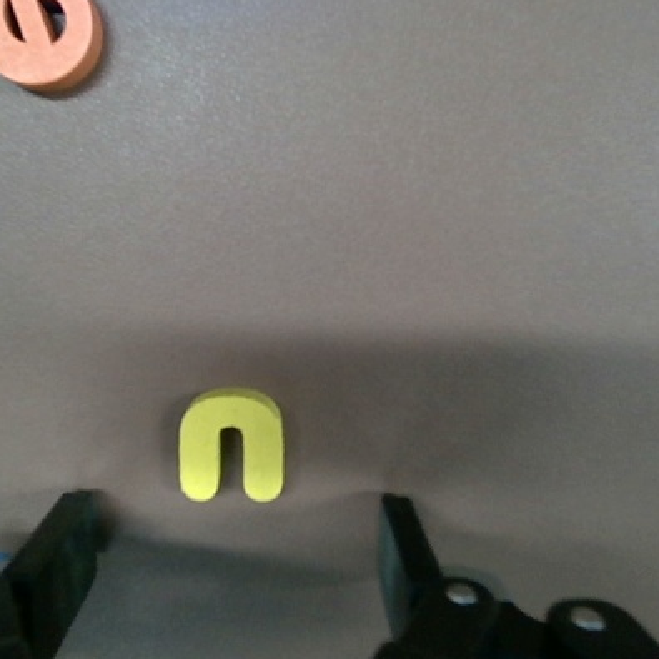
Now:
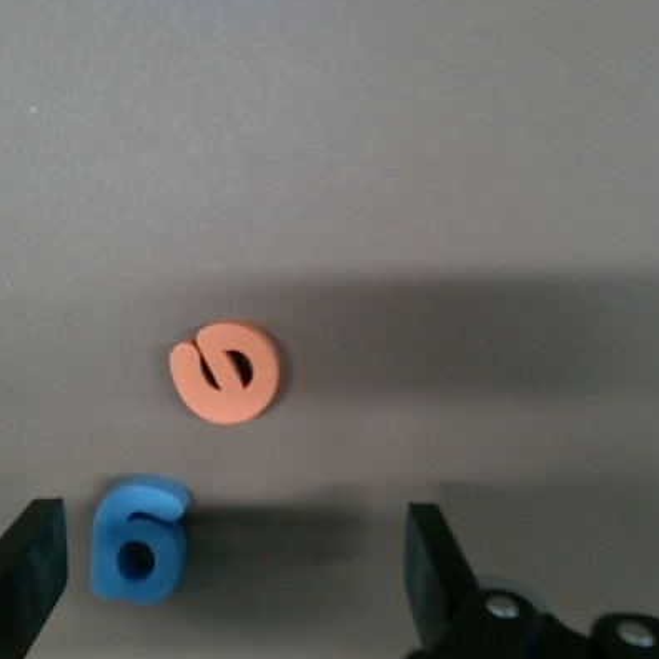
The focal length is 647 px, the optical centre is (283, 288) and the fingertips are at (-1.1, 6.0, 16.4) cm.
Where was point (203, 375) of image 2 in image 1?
[6, 21]
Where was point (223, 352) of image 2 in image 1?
out of view
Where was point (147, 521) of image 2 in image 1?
out of view
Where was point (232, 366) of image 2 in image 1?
[39, 12]
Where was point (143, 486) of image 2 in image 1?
out of view
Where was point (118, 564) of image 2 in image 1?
out of view
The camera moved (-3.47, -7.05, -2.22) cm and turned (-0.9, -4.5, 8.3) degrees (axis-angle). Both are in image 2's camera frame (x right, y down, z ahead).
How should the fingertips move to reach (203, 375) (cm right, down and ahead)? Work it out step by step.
Match in image 1: (6, 21)
Lens distortion: small
With the camera's turn undone = (6, 21) rotated by (0.9, 4.5, -8.3) degrees = (28, 56)
Parallax in y = 56 - 375 = -319 px
Pixels from centre = 56 - 288 = -232 px
Depth = (focal length · move down - pixels from centre · move ahead) / parallax = (647 · (-7.05) - (-232) · (-2.22)) / (-319) = (-4561.35 - 515.04) / (-319) = -5076.39 / (-319) = 15.9 cm
Right of the camera = (x - centre x) · depth / focal length = (203 - 283) · 15.9 / 647 = -2.0 cm
Down from the camera = (y - centre y) · depth / focal length = (375 - 288) · 15.9 / 647 = 2.1 cm
From the fingertips = (right, down, depth) - fingertips = (-2.0, 2.1, 15.9) - (-1.1, 6.0, 16.4) = (-0.9, -3.9, -0.5) cm
Between the fingers? no
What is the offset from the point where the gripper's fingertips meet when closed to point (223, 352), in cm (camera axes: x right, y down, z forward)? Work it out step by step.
Match in image 1: out of view, so can't triangulate
Estimated depth ≈ 15.6 cm
Right of the camera = (x - centre x) · depth / focal length = (223 - 283) · 15.6 / 647 = -1.4 cm
Down from the camera = (y - centre y) · depth / focal length = (352 - 288) · 15.6 / 647 = 1.5 cm
From the fingertips = (right, down, depth) - fingertips = (-1.4, 1.5, 15.6) - (-1.1, 6.0, 16.4) = (-0.3, -4.5, -0.8) cm
Between the fingers? no
